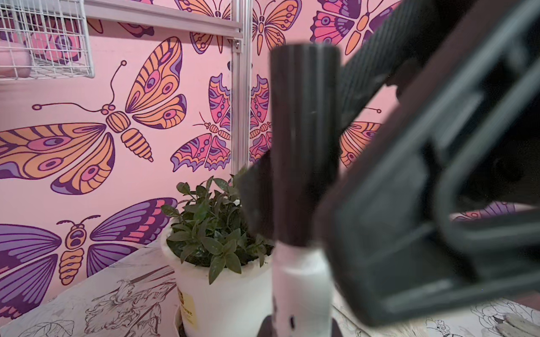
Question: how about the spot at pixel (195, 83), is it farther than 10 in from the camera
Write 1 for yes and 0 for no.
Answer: 1

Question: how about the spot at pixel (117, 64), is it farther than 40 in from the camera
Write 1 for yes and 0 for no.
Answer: 0

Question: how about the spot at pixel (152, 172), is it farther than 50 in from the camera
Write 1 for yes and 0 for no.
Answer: 0

